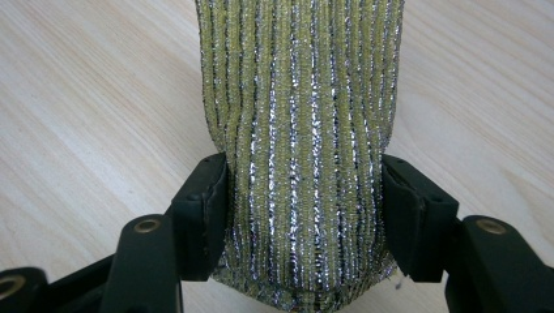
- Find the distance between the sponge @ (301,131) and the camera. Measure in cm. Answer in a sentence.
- The camera is separated from the sponge @ (301,131) by 7.9 cm.
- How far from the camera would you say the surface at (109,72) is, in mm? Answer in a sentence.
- The distance between the lens and the surface at (109,72) is 172 mm.
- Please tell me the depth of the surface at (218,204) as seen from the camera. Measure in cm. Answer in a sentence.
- The depth of the surface at (218,204) is 7.7 cm.
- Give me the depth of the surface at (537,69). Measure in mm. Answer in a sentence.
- From the viewpoint of this photo, the surface at (537,69) is 171 mm away.
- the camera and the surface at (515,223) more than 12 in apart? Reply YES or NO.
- NO.
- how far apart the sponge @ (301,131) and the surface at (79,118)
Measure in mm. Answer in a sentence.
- The vector from the sponge @ (301,131) to the surface at (79,118) has a length of 151 mm.
